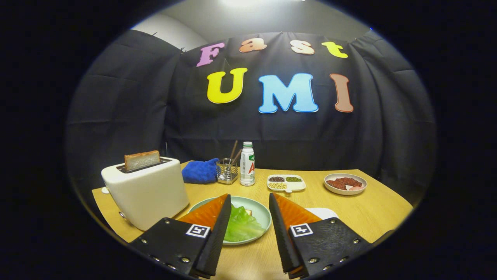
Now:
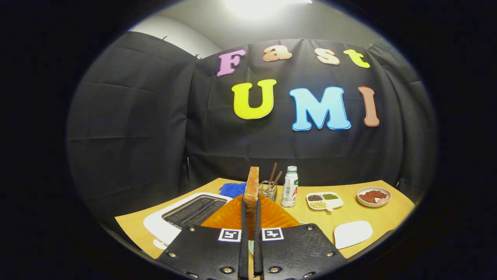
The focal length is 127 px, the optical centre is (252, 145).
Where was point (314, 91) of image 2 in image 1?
[283, 77]
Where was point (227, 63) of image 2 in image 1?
[207, 54]
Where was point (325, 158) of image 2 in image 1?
[291, 141]
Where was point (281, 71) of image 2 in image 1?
[253, 61]
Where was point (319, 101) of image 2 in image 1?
[286, 86]
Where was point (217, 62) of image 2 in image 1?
[198, 54]
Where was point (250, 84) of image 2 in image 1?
[223, 73]
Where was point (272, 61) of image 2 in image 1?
[247, 52]
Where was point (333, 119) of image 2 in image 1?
[299, 103]
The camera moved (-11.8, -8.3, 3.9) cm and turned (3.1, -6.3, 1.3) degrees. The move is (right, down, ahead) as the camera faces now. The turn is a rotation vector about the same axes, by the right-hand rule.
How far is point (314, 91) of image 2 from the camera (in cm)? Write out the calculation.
In image 1: (283, 77)
Lens distortion: too large to triangulate
Depth by eye: about 64.0 cm
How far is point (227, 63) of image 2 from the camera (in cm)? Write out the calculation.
In image 1: (207, 54)
Lens distortion: too large to triangulate
Depth by eye: about 85.5 cm
